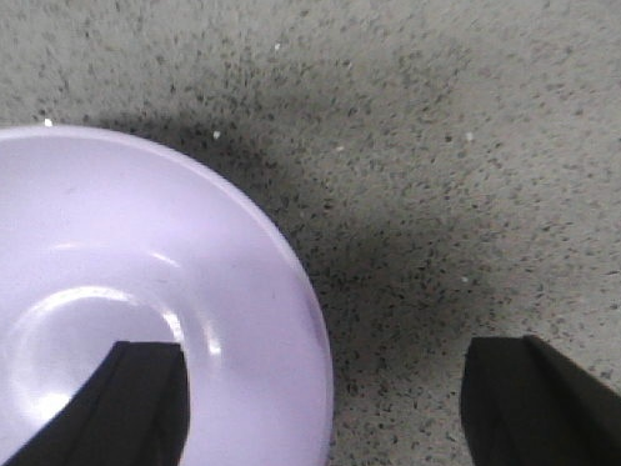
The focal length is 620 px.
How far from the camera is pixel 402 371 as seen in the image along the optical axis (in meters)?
0.225

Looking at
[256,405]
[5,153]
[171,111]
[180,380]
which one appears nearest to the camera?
[180,380]

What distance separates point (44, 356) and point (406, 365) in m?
0.120

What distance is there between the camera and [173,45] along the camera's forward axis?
21.7 centimetres

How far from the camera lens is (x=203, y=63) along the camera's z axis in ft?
0.718

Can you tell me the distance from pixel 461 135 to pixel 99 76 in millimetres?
133

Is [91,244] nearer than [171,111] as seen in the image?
Yes

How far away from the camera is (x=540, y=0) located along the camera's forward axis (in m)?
0.250

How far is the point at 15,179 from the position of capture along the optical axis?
6.53 inches

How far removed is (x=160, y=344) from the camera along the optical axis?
0.111 meters

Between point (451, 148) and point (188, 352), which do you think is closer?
point (188, 352)

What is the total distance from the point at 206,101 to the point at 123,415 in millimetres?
147

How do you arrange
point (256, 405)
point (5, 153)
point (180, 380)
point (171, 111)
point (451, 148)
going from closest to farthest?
1. point (180, 380)
2. point (5, 153)
3. point (256, 405)
4. point (171, 111)
5. point (451, 148)

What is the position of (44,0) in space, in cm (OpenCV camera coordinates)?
(-8.8, -7.7, 20.8)

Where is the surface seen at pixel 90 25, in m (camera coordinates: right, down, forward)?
(-0.074, -0.070, 0.211)

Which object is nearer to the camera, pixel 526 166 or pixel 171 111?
pixel 171 111

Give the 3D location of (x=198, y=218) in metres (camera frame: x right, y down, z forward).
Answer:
(-0.032, -0.004, 0.180)

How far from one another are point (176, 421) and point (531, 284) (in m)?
0.171

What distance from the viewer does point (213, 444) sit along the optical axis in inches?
7.57

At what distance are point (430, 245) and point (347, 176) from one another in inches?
1.60

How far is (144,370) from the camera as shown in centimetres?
10.1

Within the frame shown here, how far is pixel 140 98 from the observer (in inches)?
8.37

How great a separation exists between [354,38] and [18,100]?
11.8cm
